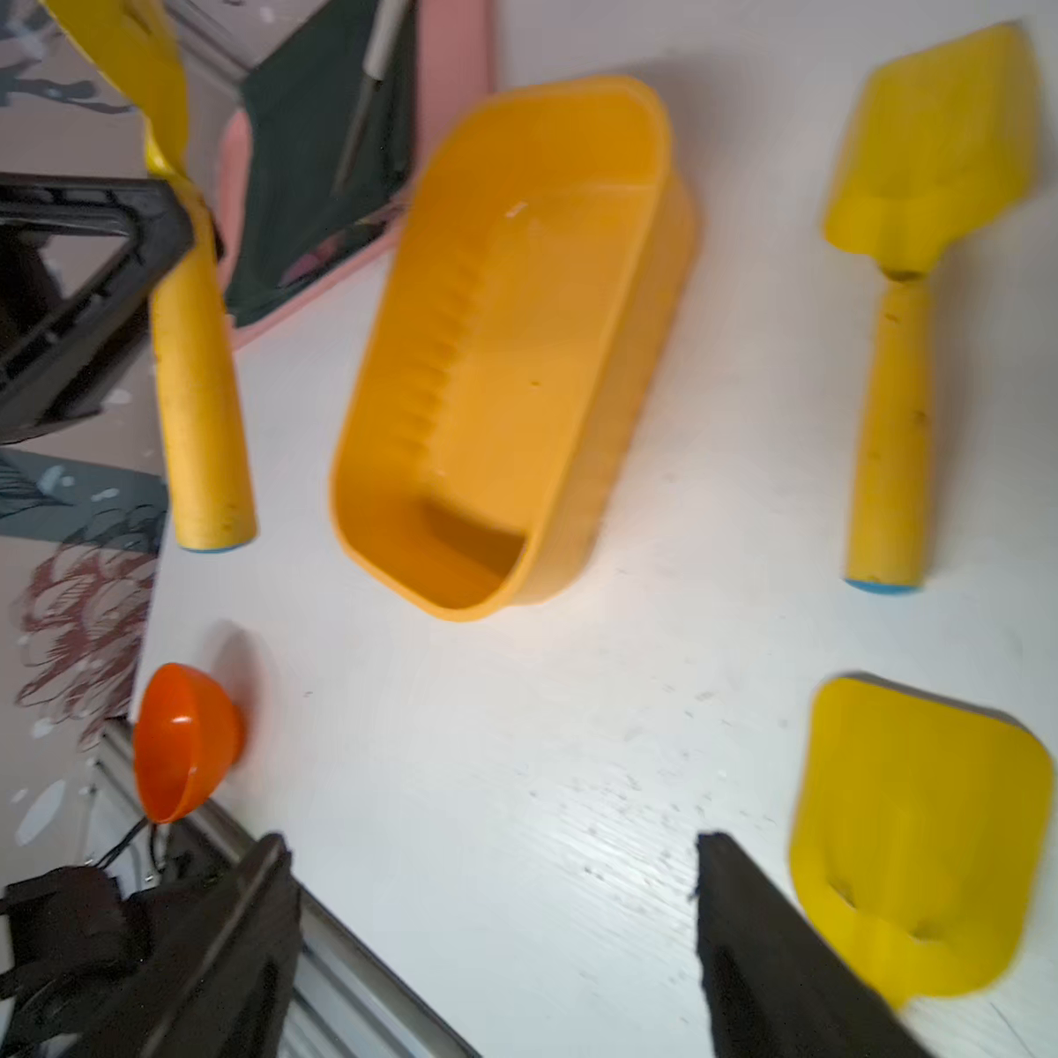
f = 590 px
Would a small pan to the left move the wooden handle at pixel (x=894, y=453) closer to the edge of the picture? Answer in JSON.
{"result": "yes"}
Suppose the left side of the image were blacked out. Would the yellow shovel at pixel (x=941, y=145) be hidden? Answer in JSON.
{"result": "no"}
